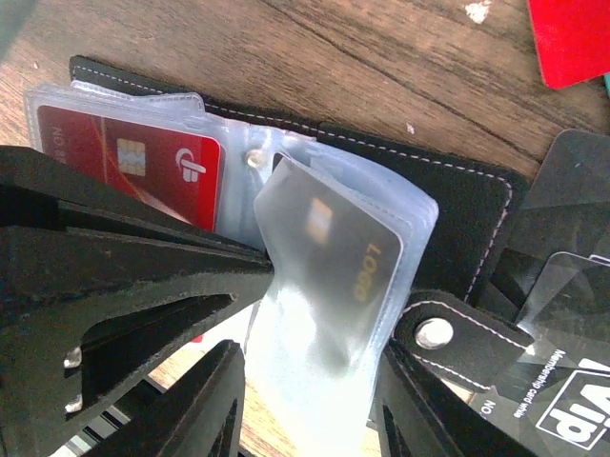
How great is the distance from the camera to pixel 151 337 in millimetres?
111

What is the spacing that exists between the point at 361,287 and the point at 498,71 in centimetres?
6.2

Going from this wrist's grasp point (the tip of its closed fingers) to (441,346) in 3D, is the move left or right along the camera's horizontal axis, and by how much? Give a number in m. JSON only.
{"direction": "right", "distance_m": 0.033}

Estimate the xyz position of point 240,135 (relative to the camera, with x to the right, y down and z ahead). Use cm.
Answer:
(-1.9, -2.8, 11.2)

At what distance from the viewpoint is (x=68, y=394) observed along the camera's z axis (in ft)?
0.279

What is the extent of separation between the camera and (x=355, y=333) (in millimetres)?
92

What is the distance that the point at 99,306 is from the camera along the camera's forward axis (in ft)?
0.243

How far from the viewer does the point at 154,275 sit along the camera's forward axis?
0.278 feet

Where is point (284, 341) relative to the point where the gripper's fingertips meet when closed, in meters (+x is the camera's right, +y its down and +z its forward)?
(-0.008, 0.003, 0.028)

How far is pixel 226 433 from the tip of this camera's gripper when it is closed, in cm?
2.5

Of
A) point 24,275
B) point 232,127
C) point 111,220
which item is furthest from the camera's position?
point 232,127

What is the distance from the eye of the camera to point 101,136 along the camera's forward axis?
111mm

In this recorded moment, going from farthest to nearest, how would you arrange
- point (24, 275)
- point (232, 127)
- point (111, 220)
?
point (232, 127) > point (111, 220) > point (24, 275)

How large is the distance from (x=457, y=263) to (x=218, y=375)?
7.2 centimetres

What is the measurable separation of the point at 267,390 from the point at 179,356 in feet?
0.207

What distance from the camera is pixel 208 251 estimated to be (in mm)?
107

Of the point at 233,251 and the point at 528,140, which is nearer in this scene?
the point at 528,140

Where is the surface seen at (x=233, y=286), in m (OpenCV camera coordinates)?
(-0.021, 0.018, 0.113)

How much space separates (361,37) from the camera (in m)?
0.098

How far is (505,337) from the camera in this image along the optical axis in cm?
9.2

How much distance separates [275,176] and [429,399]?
71 millimetres

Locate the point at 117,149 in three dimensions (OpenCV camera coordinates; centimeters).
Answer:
(-5.7, -2.4, 11.3)

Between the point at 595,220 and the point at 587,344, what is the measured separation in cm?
3.6

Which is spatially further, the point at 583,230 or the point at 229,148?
the point at 229,148

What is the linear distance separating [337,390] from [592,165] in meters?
0.085

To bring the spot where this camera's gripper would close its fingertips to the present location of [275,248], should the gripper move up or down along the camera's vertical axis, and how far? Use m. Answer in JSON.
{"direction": "up", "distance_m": 0.028}

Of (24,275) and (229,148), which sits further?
(229,148)
